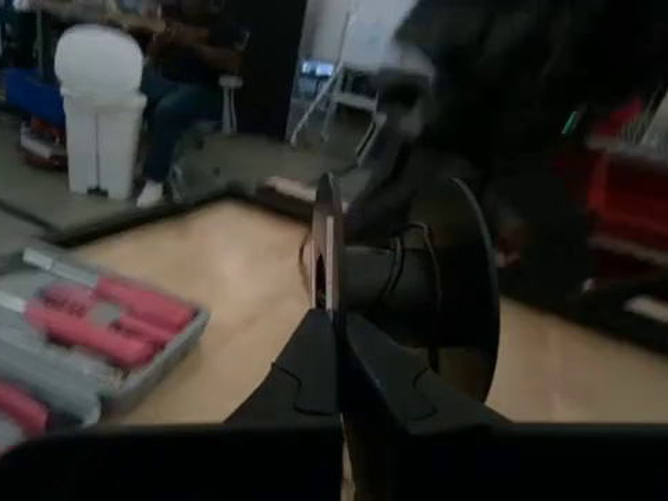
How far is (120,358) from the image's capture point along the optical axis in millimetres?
295

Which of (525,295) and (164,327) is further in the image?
(525,295)

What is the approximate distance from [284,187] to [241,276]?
0.322 m

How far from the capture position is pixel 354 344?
8.7 centimetres

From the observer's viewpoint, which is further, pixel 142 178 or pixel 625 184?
pixel 142 178

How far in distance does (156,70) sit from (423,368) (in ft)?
9.703

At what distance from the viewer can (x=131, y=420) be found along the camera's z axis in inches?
10.83

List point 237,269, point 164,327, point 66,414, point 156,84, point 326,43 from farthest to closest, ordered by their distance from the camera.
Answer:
point 326,43, point 156,84, point 237,269, point 164,327, point 66,414

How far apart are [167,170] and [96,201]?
1.518ft

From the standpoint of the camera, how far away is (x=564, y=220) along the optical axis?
0.614 ft

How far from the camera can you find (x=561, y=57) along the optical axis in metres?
0.214

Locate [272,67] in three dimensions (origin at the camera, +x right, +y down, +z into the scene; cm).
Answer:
(-52.2, -152.4, 373.5)

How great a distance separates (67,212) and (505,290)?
247.9 cm

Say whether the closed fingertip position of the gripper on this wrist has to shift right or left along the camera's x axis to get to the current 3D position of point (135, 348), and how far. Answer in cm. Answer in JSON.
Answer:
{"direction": "left", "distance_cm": 13.9}

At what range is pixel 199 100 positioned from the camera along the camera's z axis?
8.625 ft

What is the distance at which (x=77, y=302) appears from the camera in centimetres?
34.3

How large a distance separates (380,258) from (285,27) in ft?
13.041

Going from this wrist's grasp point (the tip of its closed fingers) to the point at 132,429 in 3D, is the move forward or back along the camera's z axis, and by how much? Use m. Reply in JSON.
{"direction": "back", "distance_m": 0.075}

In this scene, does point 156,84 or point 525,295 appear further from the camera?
point 156,84

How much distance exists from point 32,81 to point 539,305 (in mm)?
3345

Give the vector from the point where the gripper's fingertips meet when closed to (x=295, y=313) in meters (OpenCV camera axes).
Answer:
(-0.040, 0.042, 0.330)

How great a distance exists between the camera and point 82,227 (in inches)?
18.52

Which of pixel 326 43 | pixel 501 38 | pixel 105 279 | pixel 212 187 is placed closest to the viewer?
pixel 501 38

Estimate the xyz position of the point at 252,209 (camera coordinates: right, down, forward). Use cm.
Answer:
(-12.5, -6.2, 68.2)

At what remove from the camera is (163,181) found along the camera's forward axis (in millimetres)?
2668

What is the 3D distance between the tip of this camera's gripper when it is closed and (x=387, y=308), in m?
0.026

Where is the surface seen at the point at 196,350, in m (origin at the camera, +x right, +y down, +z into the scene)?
(-0.111, 0.080, 0.356)
